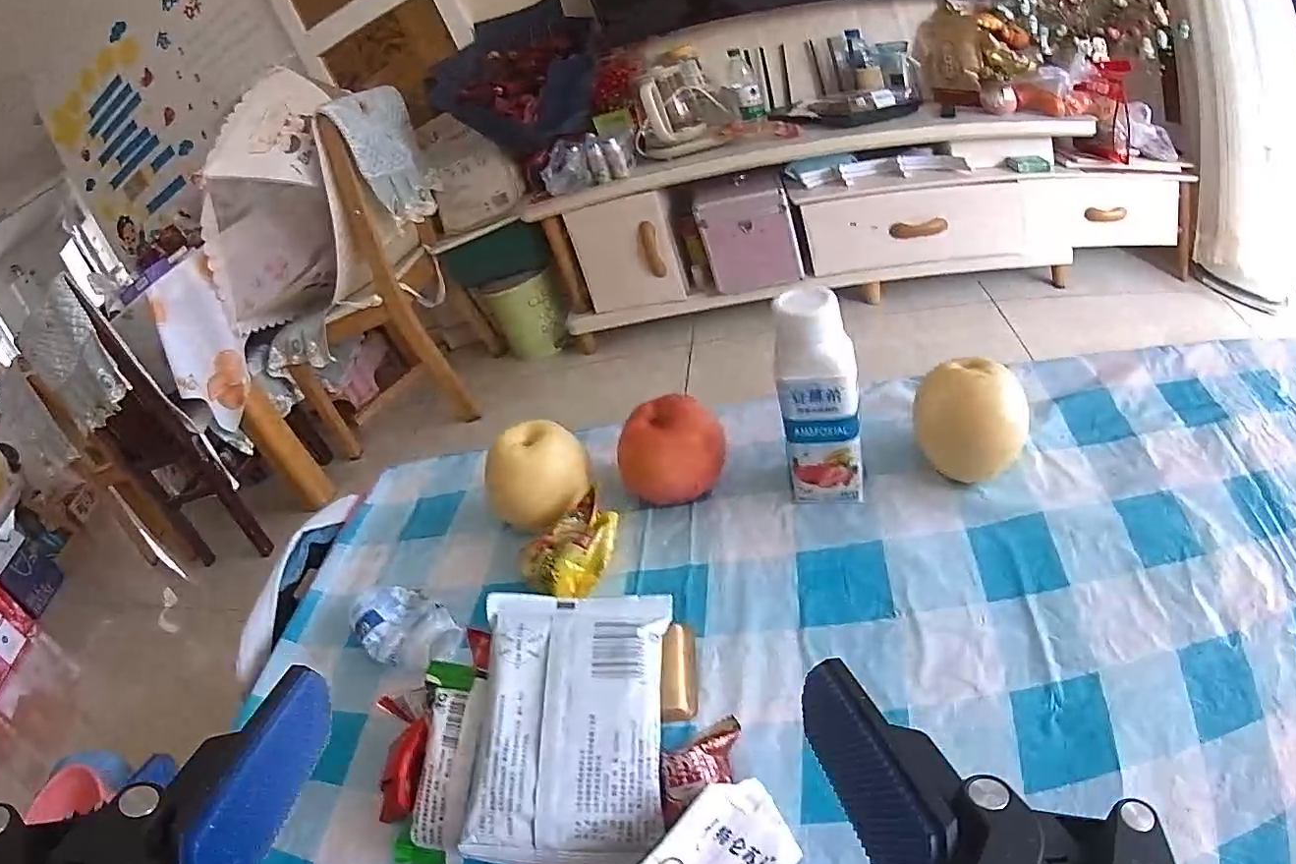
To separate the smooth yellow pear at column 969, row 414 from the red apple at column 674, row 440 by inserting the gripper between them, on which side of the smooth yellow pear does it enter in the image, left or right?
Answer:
Left.
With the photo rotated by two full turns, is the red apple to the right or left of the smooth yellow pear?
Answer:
Left.
